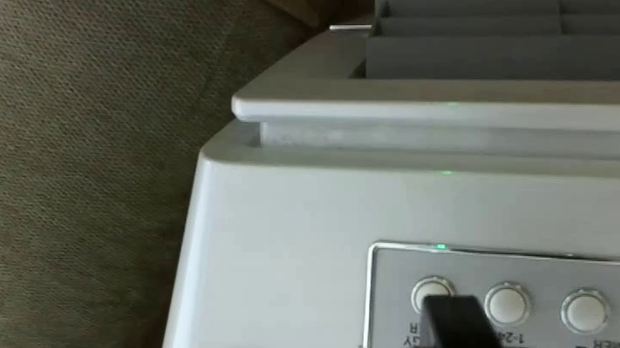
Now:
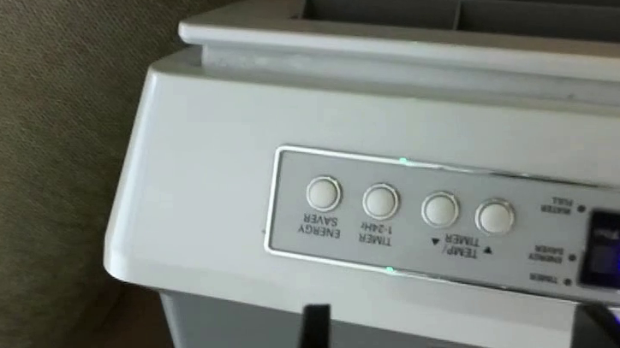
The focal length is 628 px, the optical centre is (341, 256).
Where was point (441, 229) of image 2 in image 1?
[588, 335]
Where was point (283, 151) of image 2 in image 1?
[376, 249]
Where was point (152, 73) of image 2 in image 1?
[204, 160]
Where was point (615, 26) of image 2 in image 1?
out of view
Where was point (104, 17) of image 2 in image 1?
[125, 79]
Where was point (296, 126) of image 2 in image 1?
[391, 218]
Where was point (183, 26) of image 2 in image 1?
[237, 102]
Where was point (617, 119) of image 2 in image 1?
out of view
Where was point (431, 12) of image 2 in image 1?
[526, 55]
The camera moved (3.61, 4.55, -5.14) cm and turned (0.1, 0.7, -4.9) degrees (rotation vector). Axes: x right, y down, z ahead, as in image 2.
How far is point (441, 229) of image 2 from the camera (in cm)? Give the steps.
Match in image 1: (588, 335)
Lens distortion: small
Without the rotation = (588, 335) rotated by (-0.1, -0.7, 4.9) degrees = (572, 356)
Parallax in x = 572 − 441 = 131 px
Pixels from centre = 572 − 341 = 231 px
Depth = (focal length × move right − pixels from centre × move ahead) / parallax = (628 × 3.61 − 231 × (-5.14)) / 131 = (2267.08 − (-1187.34)) / 131 = 3454.42 / 131 = 26.4 cm
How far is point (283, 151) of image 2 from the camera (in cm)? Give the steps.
Match in image 1: (376, 249)
Lens distortion: small
Without the rotation = (376, 249) rotated by (-0.1, -0.7, 4.9) degrees = (369, 253)
Parallax in y = 253 − 151 = 102 px
Pixels from centre = 253 − 256 = -3 px
Depth = (focal length × move down − pixels from centre × move ahead) / parallax = (628 × 4.55 − (-3) × (-5.14)) / 102 = (2857.4 − 15.42) / 102 = 2841.98 / 102 = 27.9 cm
